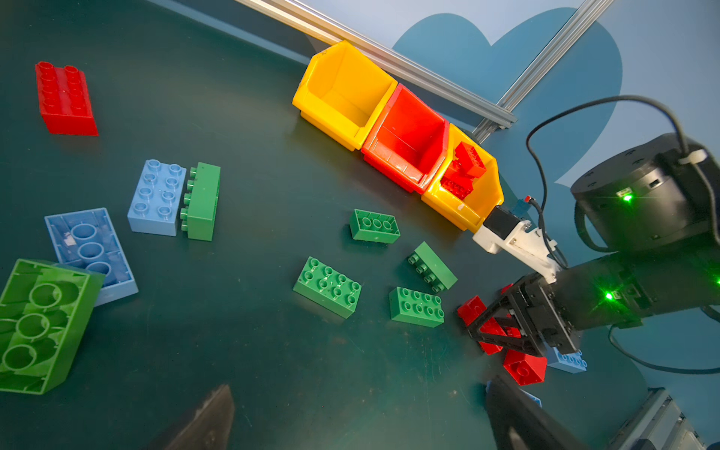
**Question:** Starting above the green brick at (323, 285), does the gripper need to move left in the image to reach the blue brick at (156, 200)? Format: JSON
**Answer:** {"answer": "yes"}

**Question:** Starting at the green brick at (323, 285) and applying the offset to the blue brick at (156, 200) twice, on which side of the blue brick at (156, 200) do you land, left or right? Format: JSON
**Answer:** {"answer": "left"}

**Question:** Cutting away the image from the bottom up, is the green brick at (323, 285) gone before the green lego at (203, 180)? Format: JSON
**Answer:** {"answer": "yes"}

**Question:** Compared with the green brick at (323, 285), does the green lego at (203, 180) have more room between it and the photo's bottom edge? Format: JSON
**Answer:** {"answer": "yes"}

